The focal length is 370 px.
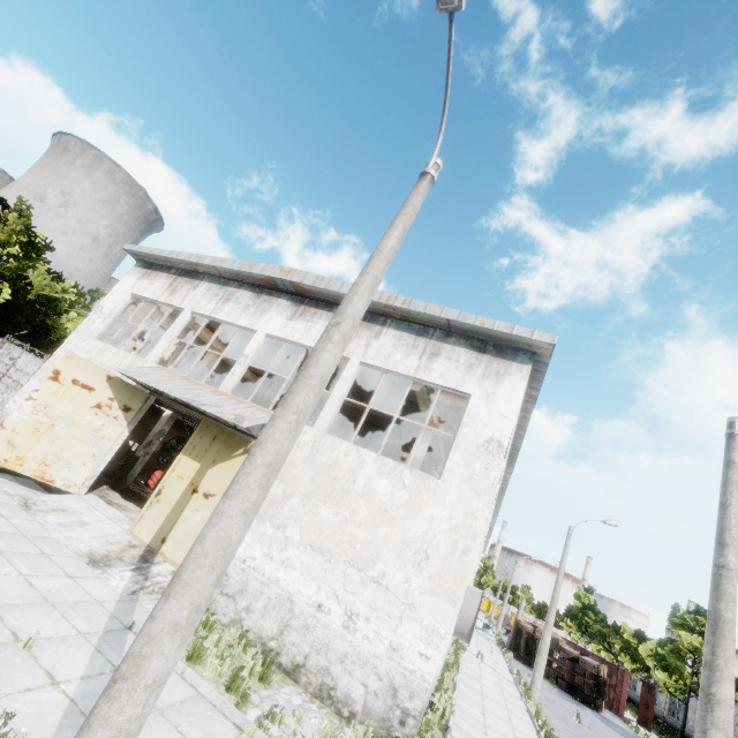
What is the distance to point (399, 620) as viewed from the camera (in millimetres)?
8336

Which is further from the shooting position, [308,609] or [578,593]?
[578,593]

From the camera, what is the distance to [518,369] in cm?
1066

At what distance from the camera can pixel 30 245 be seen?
56.2 feet

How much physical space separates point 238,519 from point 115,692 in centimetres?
158

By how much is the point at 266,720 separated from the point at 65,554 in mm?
6142

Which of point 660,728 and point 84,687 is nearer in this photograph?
point 84,687

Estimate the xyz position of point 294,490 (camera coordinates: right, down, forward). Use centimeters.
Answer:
(-211, 344, 1045)

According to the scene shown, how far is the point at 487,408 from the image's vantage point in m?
10.3

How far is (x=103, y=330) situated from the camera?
16.5 m

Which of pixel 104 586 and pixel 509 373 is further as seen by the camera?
pixel 509 373

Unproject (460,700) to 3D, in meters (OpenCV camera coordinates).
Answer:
(3.19, 11.54, 12.84)

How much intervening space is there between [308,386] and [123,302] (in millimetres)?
16818

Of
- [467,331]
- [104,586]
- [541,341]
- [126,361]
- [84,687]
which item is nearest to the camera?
[84,687]

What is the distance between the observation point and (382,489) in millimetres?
9883

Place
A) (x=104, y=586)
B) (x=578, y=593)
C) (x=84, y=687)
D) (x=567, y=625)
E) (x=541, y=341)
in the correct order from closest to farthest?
1. (x=84, y=687)
2. (x=104, y=586)
3. (x=541, y=341)
4. (x=567, y=625)
5. (x=578, y=593)

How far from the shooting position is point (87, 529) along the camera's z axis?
10.3 metres

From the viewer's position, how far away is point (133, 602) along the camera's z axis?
811 centimetres

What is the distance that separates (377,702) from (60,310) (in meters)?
24.8

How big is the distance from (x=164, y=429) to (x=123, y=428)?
564cm

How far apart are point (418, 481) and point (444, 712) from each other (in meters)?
6.62

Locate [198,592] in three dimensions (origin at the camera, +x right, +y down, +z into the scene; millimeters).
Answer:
(-1603, 2103, 3479)

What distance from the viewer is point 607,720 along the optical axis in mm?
23984
